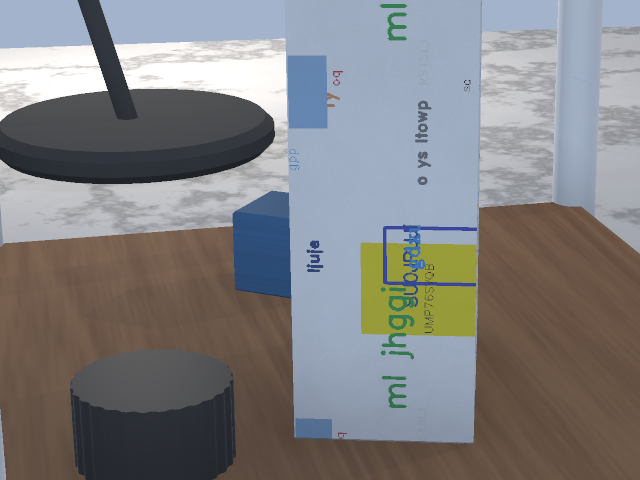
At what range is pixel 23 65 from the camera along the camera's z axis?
116.8 cm

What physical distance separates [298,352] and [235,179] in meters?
0.358

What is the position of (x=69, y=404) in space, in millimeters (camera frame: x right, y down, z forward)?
(-88, 58, 562)

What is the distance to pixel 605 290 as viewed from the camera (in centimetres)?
66.4

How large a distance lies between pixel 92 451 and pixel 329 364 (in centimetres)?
8.1

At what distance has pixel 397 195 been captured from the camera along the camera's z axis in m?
0.502

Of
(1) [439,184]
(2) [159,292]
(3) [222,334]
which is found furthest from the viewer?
(2) [159,292]

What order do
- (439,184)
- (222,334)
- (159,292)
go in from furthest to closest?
(159,292) > (222,334) > (439,184)

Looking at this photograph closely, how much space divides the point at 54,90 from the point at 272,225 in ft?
1.552

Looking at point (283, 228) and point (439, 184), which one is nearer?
point (439, 184)

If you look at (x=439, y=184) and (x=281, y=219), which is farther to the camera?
(x=281, y=219)

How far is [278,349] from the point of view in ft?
1.993

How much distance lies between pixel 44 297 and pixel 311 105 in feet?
0.703

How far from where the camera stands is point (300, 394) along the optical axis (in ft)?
1.727

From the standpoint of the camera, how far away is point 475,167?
1.628 ft

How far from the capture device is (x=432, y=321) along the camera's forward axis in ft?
1.685

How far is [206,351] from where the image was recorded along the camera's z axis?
60.7 cm

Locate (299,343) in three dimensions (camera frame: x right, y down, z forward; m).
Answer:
(-0.007, 0.034, 0.521)

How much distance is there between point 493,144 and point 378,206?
44.0 centimetres

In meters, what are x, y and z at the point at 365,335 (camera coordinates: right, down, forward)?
(0.015, 0.031, 0.517)

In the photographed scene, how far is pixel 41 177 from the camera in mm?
879

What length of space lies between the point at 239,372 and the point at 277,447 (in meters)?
0.066
